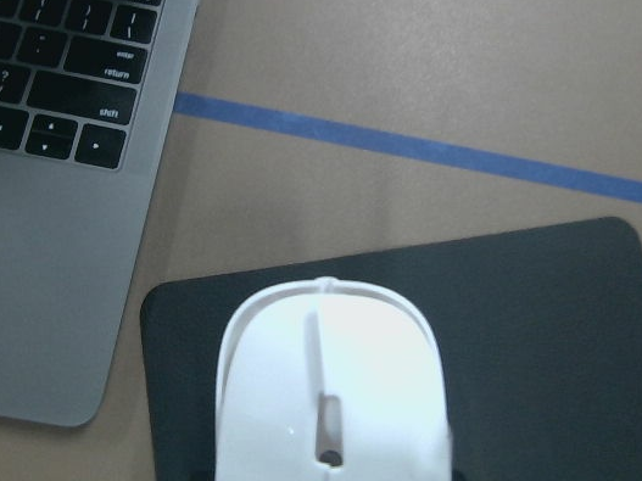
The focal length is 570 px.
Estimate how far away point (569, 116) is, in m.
0.254
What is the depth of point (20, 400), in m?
0.197
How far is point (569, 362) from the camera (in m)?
0.224
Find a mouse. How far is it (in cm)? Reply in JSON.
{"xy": [334, 385], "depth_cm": 16.7}
